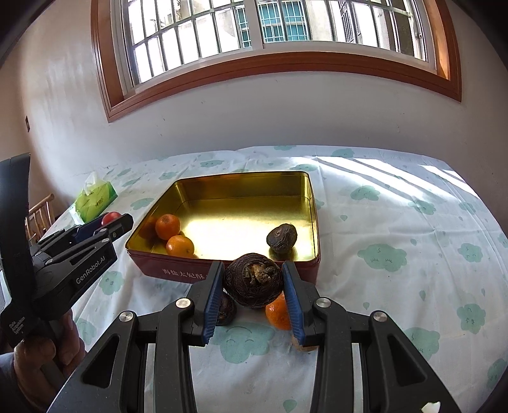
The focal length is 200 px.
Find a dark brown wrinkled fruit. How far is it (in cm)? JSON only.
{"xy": [252, 279], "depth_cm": 10.6}
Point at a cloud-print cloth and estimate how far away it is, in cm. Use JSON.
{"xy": [412, 254], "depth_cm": 19.2}
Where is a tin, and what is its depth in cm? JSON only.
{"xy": [312, 203], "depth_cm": 23.4}
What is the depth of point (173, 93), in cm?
57.9
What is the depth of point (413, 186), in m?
0.305
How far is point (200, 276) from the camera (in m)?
0.203
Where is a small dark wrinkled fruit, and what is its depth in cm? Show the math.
Pixel: (281, 238)
Edges: (272, 249), (294, 226)
Span in the image = sqrt((294 - 272)^2 + (249 - 226)^2) = 32 px
True span: about 3.7 cm
Depth = focal length * true span / span in the image = 200 * 3.7 / 32 = 23.1 cm
